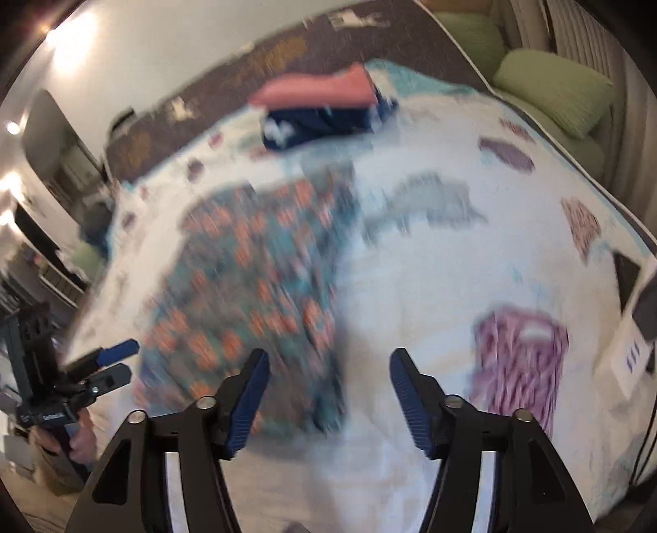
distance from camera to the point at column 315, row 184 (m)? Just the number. 0.250
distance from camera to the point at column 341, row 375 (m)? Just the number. 0.151
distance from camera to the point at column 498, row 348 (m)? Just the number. 0.132
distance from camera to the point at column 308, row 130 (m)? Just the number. 0.354
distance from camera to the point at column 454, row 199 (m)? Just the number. 0.221
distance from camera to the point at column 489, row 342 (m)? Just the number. 0.137
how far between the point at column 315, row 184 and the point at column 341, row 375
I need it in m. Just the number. 0.192
